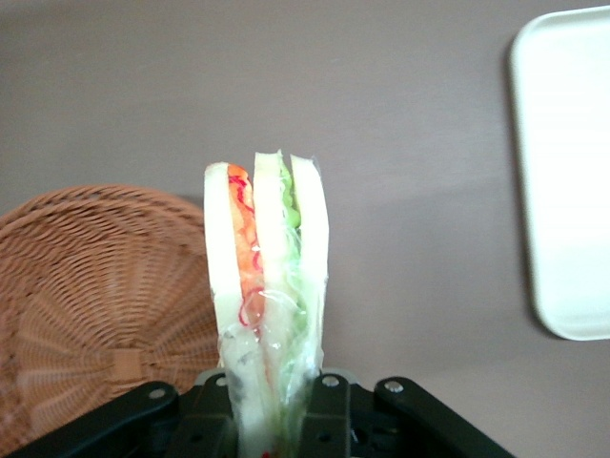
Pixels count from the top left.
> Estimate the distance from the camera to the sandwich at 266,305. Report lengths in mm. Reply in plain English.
The range from the camera to the sandwich at 266,305 is 126 millimetres.
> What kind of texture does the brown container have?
A woven wicker texture
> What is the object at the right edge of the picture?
A white tray
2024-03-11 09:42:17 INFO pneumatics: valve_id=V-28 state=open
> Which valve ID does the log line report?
V-28
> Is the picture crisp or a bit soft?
A bit soft and blurry
